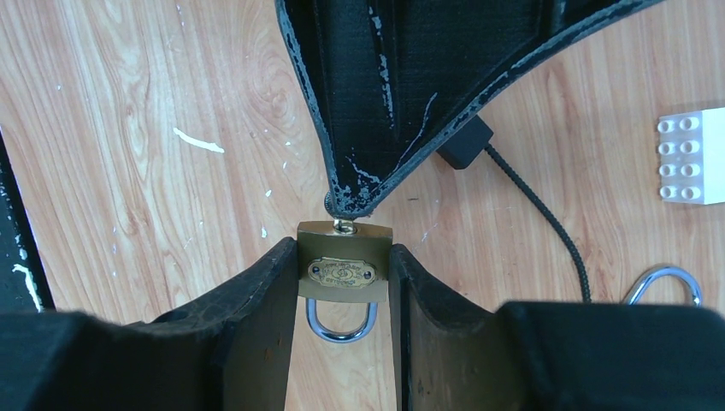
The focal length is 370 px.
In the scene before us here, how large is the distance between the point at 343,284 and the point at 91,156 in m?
0.190

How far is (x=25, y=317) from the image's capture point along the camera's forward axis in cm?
3.4

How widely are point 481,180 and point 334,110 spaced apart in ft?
0.597

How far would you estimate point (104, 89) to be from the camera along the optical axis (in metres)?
0.224

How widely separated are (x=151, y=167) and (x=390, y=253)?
0.176 meters

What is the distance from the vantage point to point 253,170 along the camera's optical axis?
0.784ft

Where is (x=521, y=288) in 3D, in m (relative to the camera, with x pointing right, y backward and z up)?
(0.120, -0.270, -0.063)

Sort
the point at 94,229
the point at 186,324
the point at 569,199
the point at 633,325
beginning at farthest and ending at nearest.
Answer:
the point at 569,199 > the point at 94,229 > the point at 186,324 > the point at 633,325

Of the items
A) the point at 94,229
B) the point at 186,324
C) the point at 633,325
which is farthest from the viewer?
the point at 94,229

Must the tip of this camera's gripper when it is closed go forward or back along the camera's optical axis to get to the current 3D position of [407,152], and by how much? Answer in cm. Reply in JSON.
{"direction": "back", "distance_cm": 4.2}

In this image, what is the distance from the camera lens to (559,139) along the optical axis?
0.264 metres

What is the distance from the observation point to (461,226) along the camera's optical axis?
0.260 metres

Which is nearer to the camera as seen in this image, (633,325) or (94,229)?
(633,325)

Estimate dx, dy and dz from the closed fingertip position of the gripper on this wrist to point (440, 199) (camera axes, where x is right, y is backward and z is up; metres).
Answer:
(0.063, -0.107, 0.021)

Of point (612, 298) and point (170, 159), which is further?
point (612, 298)

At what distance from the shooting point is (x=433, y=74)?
92 mm

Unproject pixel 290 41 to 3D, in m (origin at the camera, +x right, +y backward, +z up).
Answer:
(-0.017, -0.090, 0.040)

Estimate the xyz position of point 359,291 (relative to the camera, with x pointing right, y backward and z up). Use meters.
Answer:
(0.000, -0.145, -0.035)

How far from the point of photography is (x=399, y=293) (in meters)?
0.097

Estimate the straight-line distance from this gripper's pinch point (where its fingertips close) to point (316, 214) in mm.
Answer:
100

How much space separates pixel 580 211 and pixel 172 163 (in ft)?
0.944

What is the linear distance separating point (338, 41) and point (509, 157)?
20.2 cm

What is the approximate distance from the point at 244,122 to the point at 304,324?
0.141 m

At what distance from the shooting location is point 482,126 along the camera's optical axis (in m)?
0.237

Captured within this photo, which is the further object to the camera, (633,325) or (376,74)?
(376,74)

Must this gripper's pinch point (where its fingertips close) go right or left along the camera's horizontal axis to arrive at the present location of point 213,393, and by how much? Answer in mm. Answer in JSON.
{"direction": "left", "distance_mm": 19}

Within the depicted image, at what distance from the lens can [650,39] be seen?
10.47 inches
